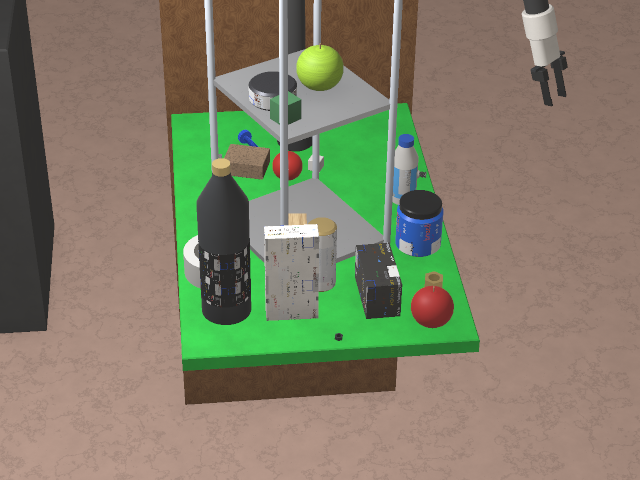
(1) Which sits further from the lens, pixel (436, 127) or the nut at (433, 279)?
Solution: Pixel (436, 127).
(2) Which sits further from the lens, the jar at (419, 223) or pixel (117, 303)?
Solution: Pixel (117, 303).
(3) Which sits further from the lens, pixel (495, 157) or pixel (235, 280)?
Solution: Pixel (495, 157).
